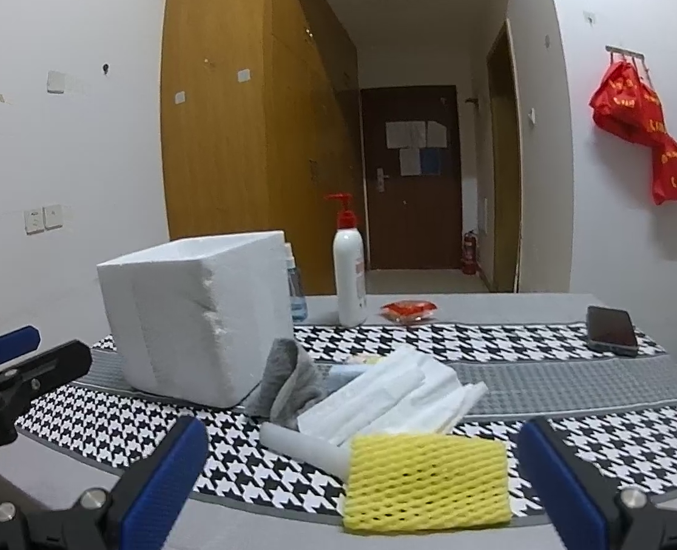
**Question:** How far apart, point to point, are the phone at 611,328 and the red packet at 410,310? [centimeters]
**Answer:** ~31.3 cm

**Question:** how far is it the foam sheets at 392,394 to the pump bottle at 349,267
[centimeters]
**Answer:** ~27.8 cm

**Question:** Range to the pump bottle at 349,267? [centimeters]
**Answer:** ~54.3 cm

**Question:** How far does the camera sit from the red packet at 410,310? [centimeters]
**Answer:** ~55.3 cm

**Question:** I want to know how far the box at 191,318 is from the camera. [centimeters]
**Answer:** ~34.2 cm

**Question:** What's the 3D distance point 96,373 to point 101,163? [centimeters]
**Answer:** ~121.6 cm

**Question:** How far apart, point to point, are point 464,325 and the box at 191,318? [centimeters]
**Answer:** ~38.4 cm

